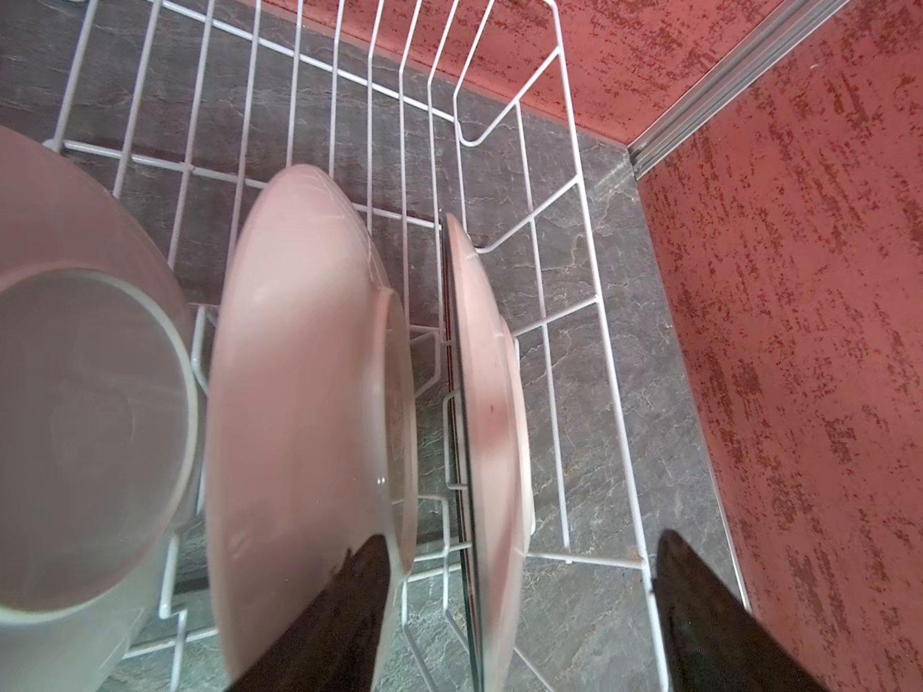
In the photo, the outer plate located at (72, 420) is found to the left of the gripper.
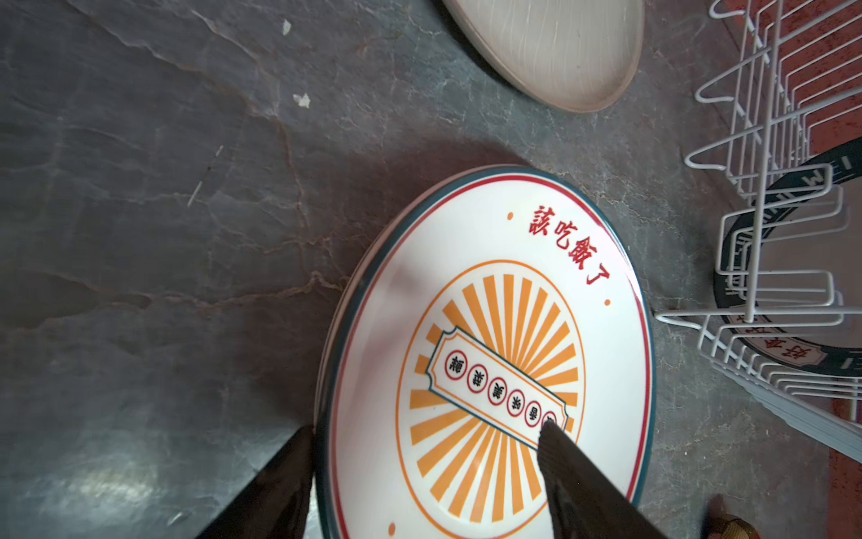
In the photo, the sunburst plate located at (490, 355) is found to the right of the gripper.
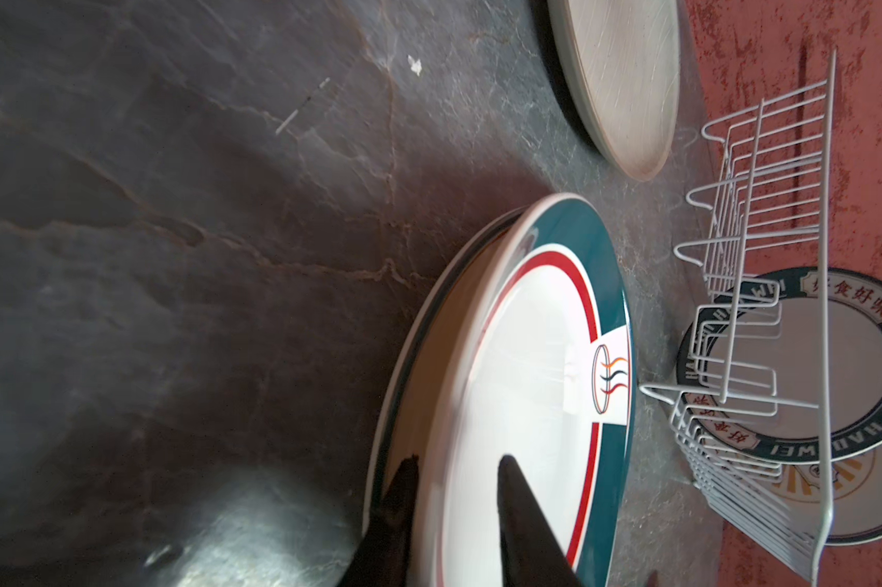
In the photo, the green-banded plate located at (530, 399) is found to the right of the gripper.
